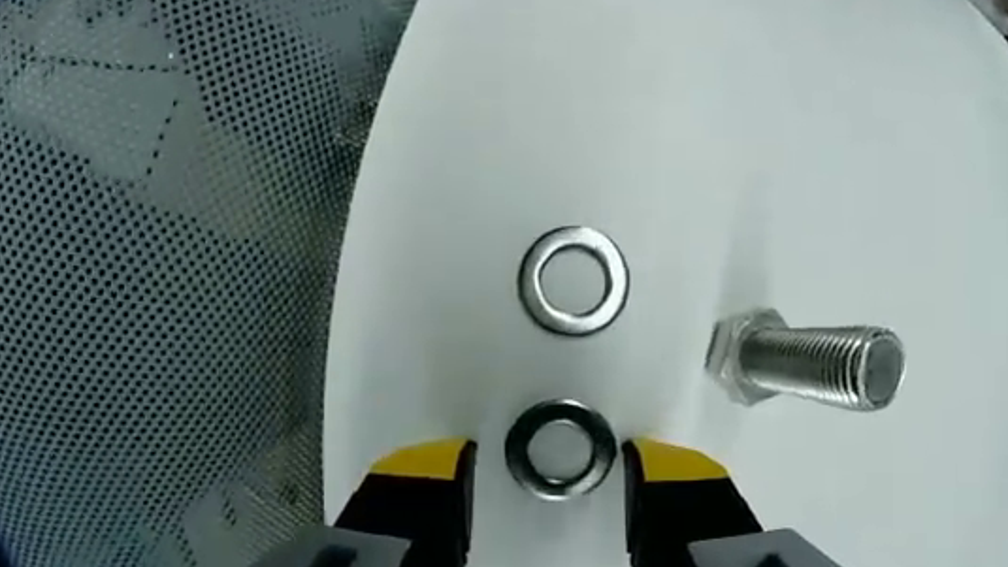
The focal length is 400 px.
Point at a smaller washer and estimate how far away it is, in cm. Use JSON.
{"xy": [552, 411], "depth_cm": 12.6}
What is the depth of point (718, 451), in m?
0.124
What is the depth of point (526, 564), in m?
0.120
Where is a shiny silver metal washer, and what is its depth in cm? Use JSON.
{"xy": [586, 240], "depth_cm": 13.5}
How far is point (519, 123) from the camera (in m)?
0.142
